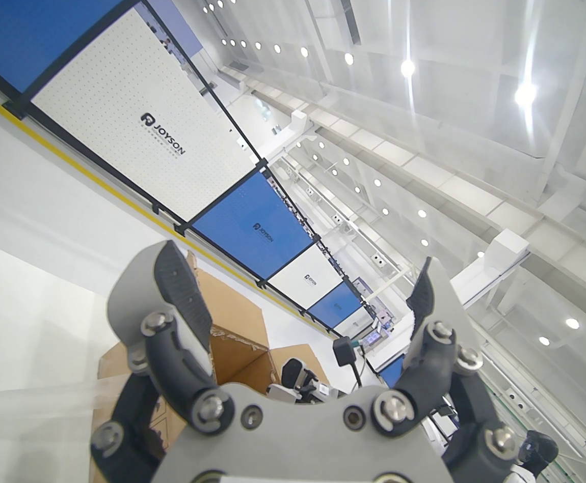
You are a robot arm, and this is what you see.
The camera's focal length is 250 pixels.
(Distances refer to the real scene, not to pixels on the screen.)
(1) Give an estimate of the distance between the spot at pixel (484, 134) and the spot at pixel (240, 4). Tell me briefly.
Solution: Estimated: 10.2 m.
(2) What's the distance to the spot at pixel (195, 224) from the camera position? Tell me briefly.
Solution: Roughly 2.7 m from the viewpoint.
(3) From where this photo was taken, how far away is the spot at pixel (418, 227)? Tell me briefly.
Solution: That's 9.4 m.
(4) How far away does the spot at pixel (240, 4) sit from the point where this was shot? Tell me briefly.
Solution: Depth: 9.3 m.
(5) Which has the larger depth value, the spot at pixel (484, 134) or the spot at pixel (234, 168)? Tell me briefly.
Solution: It would be the spot at pixel (484, 134).
(6) How far off is the spot at pixel (224, 195) from whoever took this picture? Tell me briefly.
Solution: It's 2.7 m away.
(7) How far does the spot at pixel (234, 168) sit from the spot at pixel (533, 143)? Tell me briefly.
Solution: That's roughly 8.2 m.
(8) Kindly provide the distance between the spot at pixel (224, 195) and the spot at pixel (195, 224). Tell me briefly.
Solution: 0.5 m
